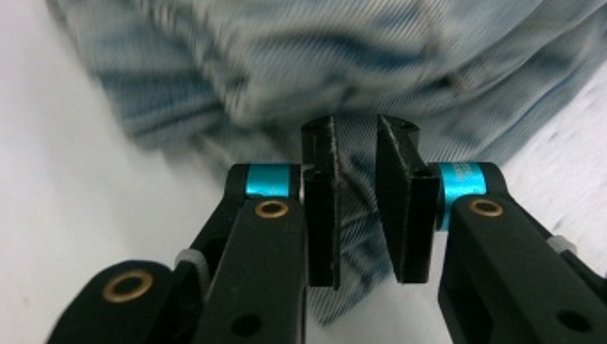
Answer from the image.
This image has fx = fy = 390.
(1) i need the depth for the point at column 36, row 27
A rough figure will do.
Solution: 19 centimeters.
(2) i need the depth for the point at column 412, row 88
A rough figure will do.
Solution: 10 centimeters.
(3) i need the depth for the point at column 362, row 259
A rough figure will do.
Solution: 10 centimeters.
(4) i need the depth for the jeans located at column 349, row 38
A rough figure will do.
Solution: 9 centimeters.
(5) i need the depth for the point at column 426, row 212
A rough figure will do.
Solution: 8 centimeters.
